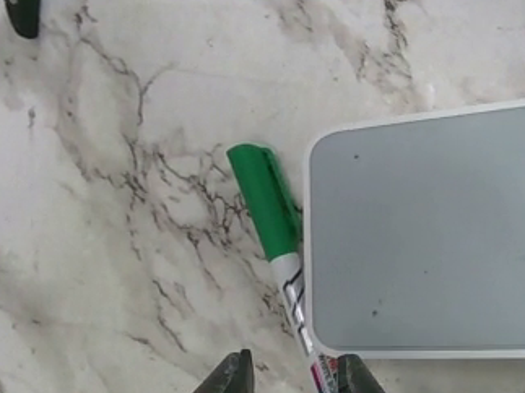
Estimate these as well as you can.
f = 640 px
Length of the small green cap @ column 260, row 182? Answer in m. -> 0.039
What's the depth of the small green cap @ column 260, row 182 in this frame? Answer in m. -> 0.211
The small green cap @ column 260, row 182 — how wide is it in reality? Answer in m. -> 0.015
